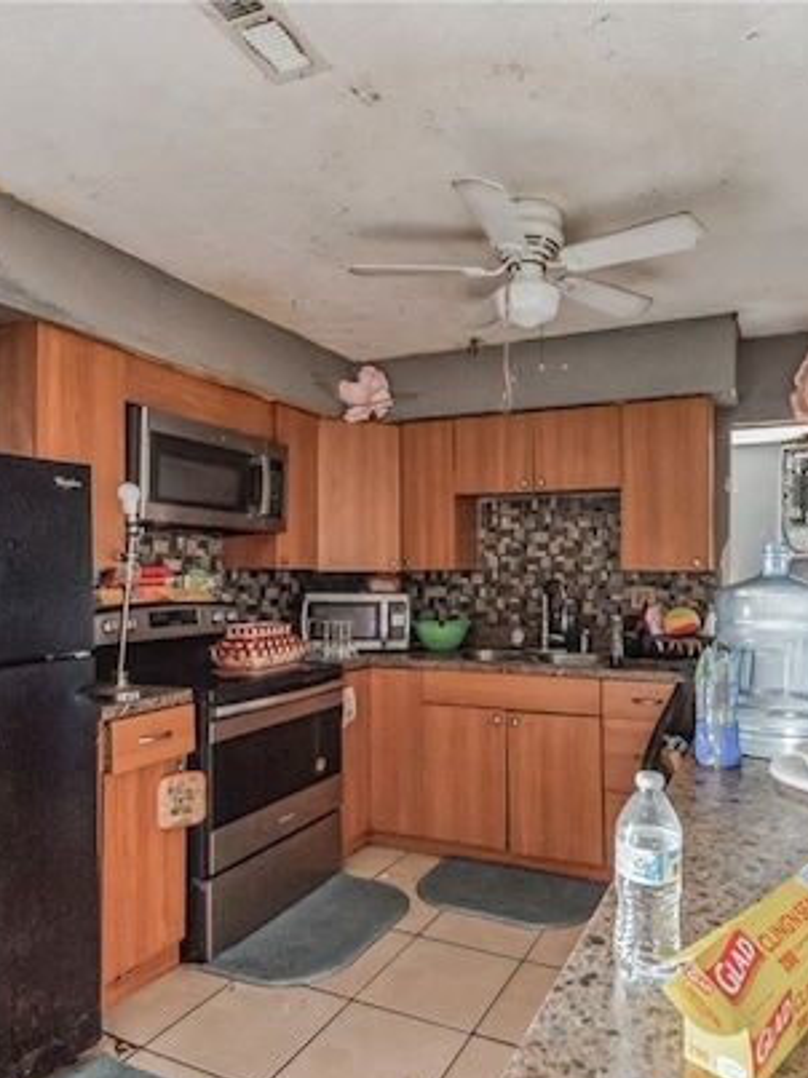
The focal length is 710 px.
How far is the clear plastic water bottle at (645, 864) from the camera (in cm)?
75.9
